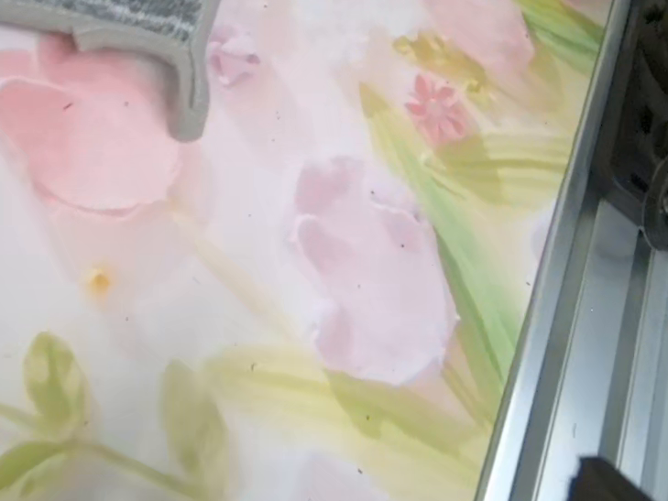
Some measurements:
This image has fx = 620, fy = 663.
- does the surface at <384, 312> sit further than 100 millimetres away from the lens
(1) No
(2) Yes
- 2
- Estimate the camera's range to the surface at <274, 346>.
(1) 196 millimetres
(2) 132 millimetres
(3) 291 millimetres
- 1
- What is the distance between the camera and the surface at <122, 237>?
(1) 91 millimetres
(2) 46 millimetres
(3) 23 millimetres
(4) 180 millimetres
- 4
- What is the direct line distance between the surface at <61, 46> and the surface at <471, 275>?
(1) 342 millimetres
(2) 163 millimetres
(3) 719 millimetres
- 2
